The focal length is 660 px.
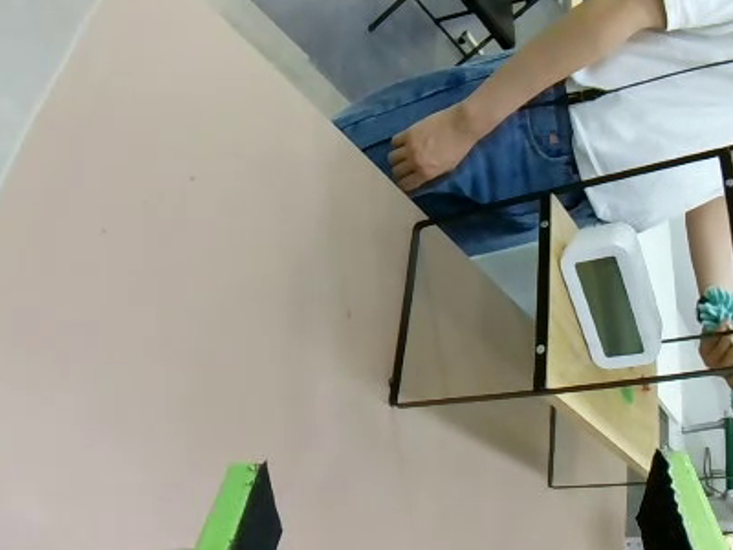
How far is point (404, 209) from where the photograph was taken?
0.71 metres

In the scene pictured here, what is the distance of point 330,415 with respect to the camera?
0.55 metres

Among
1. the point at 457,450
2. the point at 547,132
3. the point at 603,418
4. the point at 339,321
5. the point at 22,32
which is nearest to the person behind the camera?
the point at 339,321

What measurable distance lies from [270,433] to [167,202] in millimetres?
189

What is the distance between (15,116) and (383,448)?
1.11 meters

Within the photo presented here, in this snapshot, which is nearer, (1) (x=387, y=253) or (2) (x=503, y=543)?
(1) (x=387, y=253)

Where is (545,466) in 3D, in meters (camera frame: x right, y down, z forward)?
(0.252, 0.271, 0.893)

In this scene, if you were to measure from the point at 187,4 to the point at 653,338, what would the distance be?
51.0 cm

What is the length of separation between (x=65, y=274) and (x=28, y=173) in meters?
0.07

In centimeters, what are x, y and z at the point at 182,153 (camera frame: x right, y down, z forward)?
(-13.8, -9.1, 47.8)

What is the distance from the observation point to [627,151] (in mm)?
839

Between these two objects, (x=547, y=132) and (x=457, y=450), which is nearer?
(x=457, y=450)

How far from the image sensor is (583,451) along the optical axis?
1029 millimetres

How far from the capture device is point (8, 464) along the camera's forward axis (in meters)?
0.33

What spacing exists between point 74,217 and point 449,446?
465 mm

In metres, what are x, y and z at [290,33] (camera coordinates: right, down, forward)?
(-0.253, -0.788, 2.074)

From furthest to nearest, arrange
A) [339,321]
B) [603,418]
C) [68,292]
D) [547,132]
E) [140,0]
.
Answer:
[547,132] > [603,418] > [339,321] > [140,0] > [68,292]

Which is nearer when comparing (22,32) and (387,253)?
(387,253)

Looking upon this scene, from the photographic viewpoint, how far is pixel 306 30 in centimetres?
216.2

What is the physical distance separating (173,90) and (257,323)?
19.1 cm

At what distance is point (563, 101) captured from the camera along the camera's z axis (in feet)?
2.79

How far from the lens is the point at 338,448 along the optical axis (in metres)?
0.55

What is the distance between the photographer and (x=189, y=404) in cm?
44.1
